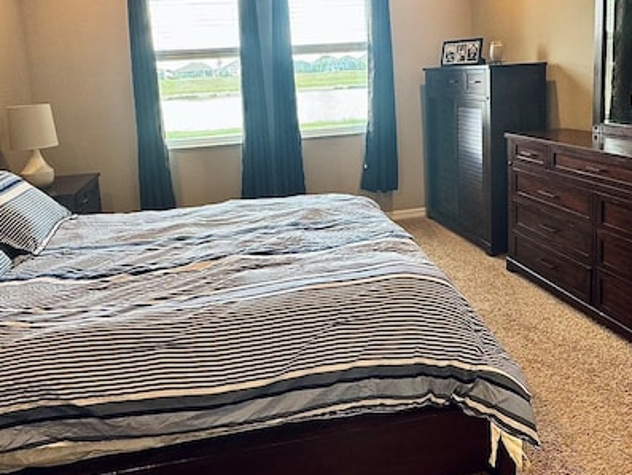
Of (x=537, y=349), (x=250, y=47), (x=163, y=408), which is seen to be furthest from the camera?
(x=250, y=47)

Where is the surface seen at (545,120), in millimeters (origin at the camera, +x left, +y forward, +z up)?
(-1614, 4169, 827)

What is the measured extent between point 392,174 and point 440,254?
1.02 m

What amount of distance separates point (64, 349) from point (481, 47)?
407cm

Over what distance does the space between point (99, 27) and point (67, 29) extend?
0.23 m

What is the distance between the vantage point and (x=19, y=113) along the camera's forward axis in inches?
142

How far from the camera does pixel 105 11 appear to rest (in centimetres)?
444

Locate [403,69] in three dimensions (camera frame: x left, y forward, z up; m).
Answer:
(-0.74, 5.01, 1.43)

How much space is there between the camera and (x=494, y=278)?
12.5 ft

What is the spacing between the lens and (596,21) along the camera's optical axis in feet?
11.5

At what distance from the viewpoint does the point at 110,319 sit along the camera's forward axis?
1.77m

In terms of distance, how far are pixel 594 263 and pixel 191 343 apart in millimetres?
2235

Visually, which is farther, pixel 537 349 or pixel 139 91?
pixel 139 91

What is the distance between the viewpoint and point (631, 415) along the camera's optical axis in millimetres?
2301

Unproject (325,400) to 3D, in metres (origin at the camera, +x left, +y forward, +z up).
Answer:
(-0.03, 1.67, -0.45)

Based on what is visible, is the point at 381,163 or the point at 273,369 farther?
the point at 381,163

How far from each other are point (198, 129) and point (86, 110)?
86 cm

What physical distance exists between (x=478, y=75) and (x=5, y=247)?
3133mm

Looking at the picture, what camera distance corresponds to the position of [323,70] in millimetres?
4905

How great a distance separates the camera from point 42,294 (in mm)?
2037

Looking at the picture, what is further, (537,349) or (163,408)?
(537,349)

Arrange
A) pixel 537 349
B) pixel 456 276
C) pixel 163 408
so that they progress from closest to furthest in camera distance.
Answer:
pixel 163 408
pixel 537 349
pixel 456 276

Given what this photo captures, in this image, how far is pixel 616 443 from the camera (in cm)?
214
